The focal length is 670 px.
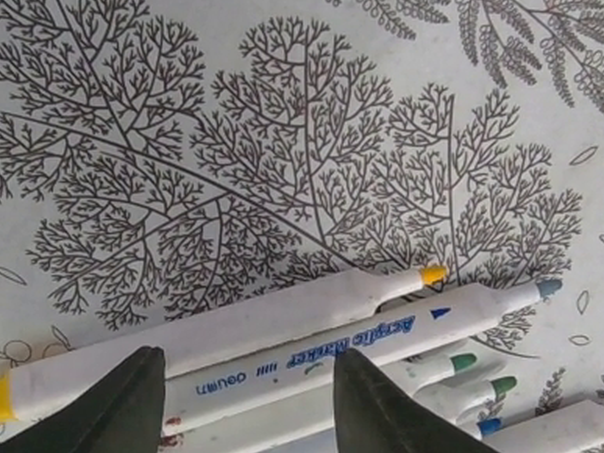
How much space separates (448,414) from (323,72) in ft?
0.31

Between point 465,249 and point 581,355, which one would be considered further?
point 581,355

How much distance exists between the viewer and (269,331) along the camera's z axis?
162 millimetres

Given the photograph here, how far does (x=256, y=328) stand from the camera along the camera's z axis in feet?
0.53

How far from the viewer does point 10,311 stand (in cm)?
14.8

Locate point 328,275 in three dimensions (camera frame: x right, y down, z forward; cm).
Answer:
(0.6, 1.2, 16.4)

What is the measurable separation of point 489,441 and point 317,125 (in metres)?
0.11

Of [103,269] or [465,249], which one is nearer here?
[103,269]

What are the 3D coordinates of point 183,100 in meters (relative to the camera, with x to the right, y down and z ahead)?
(-0.025, -0.026, 0.141)

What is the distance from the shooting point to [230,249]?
156mm

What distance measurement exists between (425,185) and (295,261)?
35 mm

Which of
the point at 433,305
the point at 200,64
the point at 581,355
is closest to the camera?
the point at 200,64

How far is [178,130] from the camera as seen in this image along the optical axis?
143 mm

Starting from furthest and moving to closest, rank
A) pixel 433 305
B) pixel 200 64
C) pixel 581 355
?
pixel 581 355
pixel 433 305
pixel 200 64

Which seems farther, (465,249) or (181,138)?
(465,249)

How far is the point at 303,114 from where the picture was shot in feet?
0.49

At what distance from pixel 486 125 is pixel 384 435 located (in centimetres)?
9.0

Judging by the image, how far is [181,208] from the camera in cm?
14.9

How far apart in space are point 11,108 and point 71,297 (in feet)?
0.14

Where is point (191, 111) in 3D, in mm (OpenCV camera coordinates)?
(-24, -24, 142)

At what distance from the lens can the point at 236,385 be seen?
0.16 m

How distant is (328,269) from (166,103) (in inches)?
2.17

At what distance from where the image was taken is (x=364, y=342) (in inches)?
6.42
